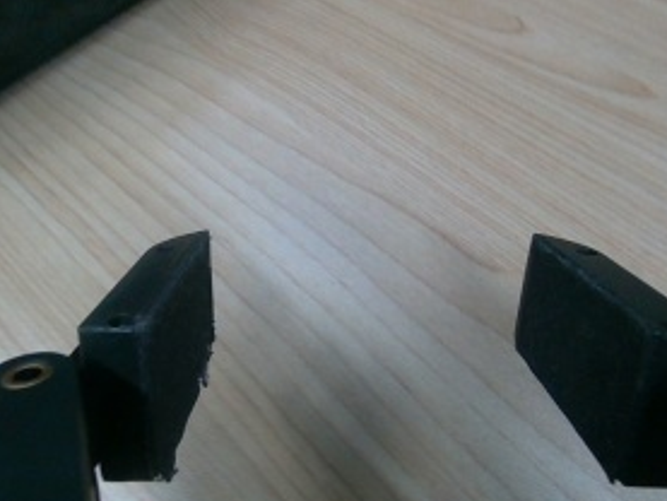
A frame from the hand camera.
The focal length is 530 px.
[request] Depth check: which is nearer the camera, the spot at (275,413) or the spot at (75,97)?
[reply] the spot at (275,413)
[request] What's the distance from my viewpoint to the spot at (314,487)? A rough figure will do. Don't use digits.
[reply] one hundred nineteen millimetres
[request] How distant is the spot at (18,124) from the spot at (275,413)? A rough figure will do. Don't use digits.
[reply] one hundred twenty-eight millimetres
